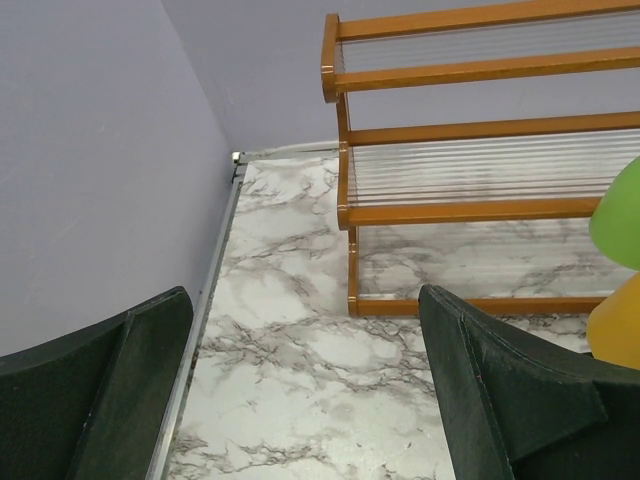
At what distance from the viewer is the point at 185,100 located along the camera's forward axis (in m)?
0.598

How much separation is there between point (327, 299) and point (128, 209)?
27.5 cm

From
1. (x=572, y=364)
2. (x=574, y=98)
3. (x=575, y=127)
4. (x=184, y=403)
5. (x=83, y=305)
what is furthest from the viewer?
(x=574, y=98)

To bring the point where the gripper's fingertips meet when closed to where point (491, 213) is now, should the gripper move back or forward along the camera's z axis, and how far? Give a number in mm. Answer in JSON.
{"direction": "forward", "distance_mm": 242}

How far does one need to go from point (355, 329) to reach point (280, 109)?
40.4 cm

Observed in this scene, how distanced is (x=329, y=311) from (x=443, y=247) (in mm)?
188

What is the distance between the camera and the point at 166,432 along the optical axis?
0.473 meters

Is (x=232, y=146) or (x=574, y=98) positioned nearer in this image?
(x=574, y=98)

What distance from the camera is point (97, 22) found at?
0.416 metres

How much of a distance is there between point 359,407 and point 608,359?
264 mm

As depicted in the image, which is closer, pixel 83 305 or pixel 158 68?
pixel 83 305

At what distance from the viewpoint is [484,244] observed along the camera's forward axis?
556 mm

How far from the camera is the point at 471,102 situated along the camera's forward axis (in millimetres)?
619

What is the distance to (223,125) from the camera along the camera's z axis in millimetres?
721

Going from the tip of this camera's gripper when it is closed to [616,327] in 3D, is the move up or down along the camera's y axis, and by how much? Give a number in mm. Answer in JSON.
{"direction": "down", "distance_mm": 39}

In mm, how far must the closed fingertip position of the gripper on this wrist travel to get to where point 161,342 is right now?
53

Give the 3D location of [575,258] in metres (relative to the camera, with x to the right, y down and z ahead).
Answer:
(0.339, 0.018, 0.524)

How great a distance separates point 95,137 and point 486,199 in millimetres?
529

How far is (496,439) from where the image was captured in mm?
86

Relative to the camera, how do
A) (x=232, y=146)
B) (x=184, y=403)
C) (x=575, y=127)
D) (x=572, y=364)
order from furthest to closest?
(x=232, y=146) > (x=184, y=403) > (x=575, y=127) > (x=572, y=364)

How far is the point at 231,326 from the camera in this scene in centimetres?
54.2

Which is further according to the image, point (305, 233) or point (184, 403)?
point (305, 233)

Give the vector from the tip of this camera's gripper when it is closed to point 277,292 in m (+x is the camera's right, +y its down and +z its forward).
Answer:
(-0.059, 0.049, 0.412)

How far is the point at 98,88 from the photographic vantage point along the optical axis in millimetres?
414

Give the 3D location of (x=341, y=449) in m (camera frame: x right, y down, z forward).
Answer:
(0.020, 0.228, 0.435)

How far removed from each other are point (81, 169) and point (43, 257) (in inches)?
3.84

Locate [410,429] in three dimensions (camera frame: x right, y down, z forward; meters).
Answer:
(0.097, 0.206, 0.436)
